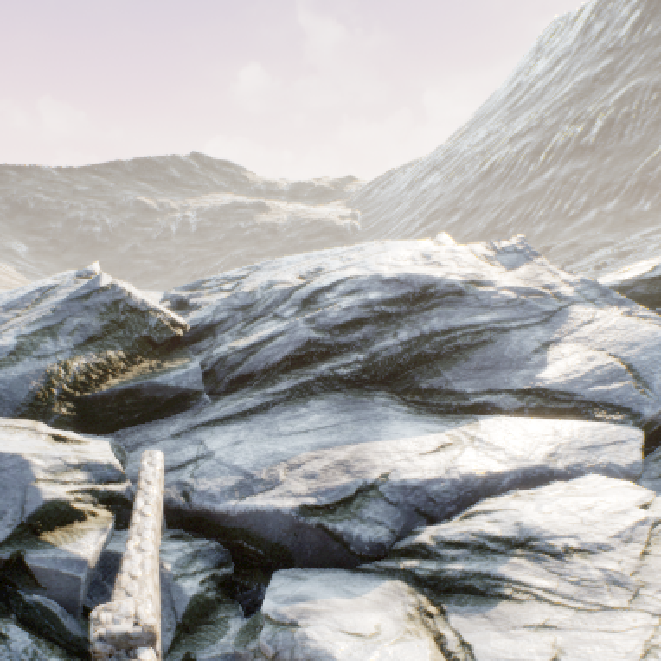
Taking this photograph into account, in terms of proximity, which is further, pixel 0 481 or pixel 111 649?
pixel 0 481

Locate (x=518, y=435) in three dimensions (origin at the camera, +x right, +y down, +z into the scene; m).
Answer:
(3.85, 2.25, 11.94)

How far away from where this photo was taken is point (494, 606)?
24.4ft

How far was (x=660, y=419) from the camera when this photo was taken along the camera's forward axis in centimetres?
1309

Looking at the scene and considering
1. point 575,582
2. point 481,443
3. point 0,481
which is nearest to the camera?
point 575,582

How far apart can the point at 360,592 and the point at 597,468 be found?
5207 millimetres

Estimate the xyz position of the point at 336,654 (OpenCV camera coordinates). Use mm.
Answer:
(69, 4133, 6722)

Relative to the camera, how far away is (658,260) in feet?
75.6

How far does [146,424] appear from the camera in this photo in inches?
547

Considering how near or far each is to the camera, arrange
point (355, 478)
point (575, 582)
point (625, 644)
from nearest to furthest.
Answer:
point (625, 644) < point (575, 582) < point (355, 478)

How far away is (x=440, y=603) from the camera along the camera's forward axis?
792 centimetres

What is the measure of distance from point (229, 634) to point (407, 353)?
8.79m

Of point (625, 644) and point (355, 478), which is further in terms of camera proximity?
point (355, 478)

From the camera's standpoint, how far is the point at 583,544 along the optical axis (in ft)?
25.8

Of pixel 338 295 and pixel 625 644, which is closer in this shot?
pixel 625 644

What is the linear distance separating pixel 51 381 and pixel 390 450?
8.21m

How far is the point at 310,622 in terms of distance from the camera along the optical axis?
24.6 ft

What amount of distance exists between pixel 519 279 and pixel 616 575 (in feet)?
40.9

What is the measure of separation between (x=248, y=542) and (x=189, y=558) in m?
1.14

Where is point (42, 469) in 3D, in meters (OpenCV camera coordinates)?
(-4.93, 2.39, 8.78)

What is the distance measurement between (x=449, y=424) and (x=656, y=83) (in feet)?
313

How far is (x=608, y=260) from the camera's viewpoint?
62.8 m

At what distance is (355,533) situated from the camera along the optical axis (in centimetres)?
913
